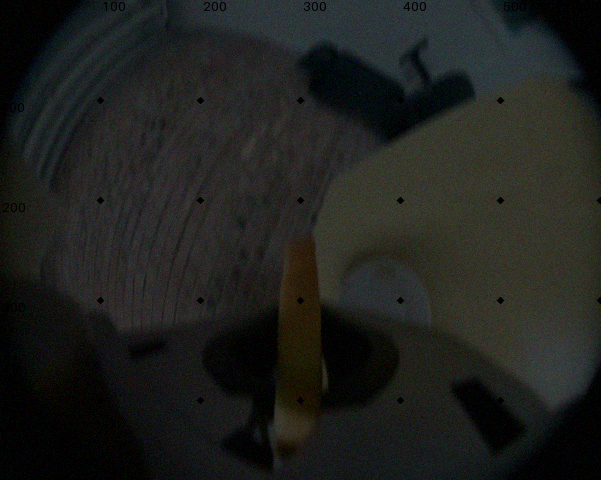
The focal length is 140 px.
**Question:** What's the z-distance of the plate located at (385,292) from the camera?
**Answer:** roughly 0.159m

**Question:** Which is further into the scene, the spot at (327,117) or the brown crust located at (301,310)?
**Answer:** the spot at (327,117)

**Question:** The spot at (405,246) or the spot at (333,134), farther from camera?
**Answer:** the spot at (333,134)

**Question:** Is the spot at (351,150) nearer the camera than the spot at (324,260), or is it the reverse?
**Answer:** the spot at (324,260)

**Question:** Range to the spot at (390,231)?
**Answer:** roughly 0.194m

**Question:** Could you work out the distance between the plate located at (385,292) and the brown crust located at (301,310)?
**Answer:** roughly 0.132m

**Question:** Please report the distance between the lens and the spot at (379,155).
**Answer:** roughly 0.284m

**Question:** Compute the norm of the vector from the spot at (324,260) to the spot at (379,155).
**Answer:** roughly 0.284m

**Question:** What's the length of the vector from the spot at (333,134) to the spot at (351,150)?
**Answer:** roughly 0.144m

